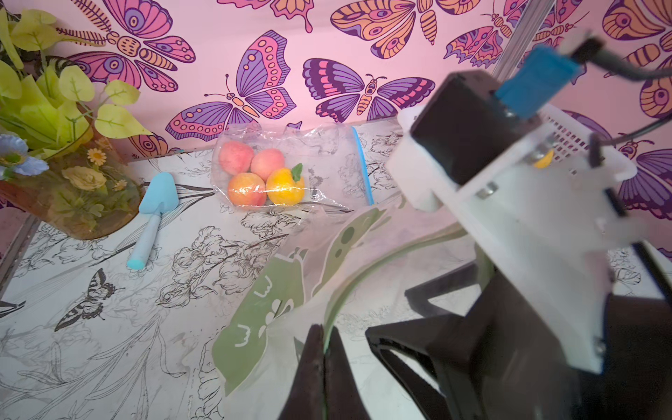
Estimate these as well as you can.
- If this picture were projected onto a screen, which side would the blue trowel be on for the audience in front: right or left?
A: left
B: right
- A: left
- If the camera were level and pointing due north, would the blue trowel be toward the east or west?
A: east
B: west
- B: west
